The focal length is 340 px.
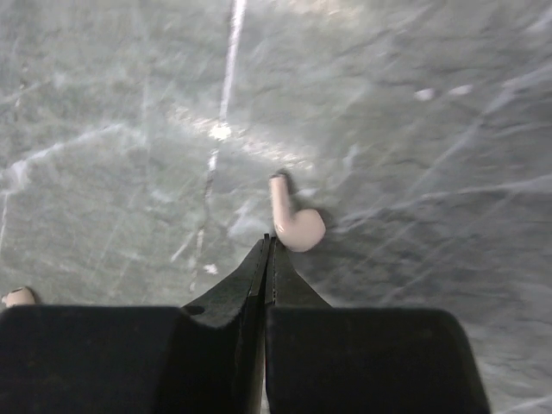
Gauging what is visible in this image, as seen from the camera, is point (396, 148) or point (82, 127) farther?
point (82, 127)

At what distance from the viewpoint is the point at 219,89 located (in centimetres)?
13.1

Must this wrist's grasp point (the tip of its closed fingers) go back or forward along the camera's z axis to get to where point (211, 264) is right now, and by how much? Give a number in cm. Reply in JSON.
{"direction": "forward", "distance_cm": 1.8}

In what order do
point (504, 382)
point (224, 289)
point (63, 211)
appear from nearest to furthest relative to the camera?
point (224, 289) → point (504, 382) → point (63, 211)

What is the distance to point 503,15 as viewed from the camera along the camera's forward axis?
0.096m

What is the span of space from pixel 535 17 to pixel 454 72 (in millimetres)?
23

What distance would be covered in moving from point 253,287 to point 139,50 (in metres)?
0.107

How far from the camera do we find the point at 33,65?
0.507 ft

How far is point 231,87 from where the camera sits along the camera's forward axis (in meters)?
0.129

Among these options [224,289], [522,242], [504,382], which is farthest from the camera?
[504,382]

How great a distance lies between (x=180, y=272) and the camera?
0.177 meters

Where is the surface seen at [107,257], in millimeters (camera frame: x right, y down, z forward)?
(-99, 30, 190)

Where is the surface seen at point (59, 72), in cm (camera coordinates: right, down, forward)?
(-10.0, -6.0, 15.1)

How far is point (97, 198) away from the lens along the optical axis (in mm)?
175

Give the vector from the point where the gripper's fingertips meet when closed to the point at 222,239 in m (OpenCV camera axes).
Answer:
(-0.023, -0.002, 0.010)

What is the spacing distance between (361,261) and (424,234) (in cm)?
2.8

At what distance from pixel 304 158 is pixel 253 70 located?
0.124 feet

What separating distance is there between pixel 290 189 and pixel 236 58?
5.4 cm

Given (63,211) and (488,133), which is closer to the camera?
(488,133)

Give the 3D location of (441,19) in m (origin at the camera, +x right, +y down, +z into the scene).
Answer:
(0.048, -0.056, 0.101)

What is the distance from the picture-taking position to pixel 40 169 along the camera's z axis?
0.180 meters

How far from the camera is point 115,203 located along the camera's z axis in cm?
17.2

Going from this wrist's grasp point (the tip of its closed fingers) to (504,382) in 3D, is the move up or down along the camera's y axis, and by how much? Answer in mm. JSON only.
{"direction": "down", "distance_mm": 57}

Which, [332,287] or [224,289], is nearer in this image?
[224,289]

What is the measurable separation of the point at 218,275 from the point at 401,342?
14.6cm

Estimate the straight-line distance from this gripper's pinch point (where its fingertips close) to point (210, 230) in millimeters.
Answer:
31

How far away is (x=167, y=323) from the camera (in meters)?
0.033
